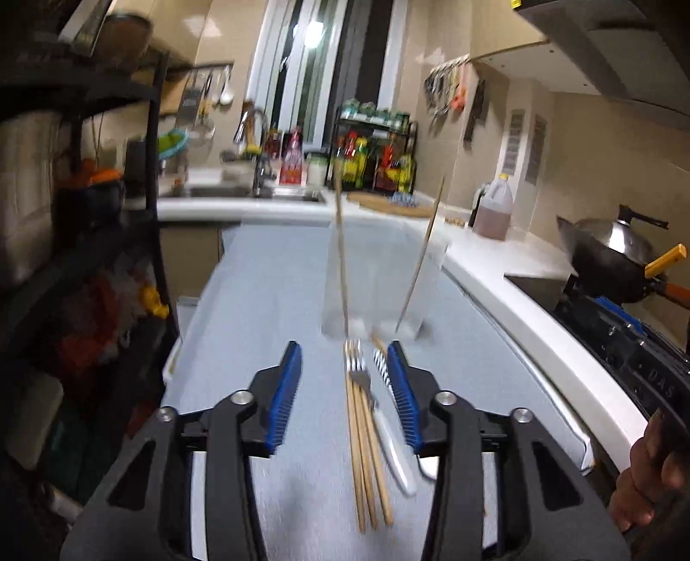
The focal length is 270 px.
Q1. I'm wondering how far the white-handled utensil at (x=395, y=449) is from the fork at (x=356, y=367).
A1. 0.121m.

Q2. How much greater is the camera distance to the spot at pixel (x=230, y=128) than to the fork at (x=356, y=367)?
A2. 0.730m.

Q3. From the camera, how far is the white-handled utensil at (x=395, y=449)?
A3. 0.205m.

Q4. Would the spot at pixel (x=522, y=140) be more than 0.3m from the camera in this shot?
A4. Yes.

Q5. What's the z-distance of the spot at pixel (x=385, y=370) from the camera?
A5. 0.312m.

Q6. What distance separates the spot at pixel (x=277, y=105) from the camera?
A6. 1.131m.

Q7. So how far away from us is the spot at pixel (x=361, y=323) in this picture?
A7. 0.353m.

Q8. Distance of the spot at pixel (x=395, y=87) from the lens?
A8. 1.126m.

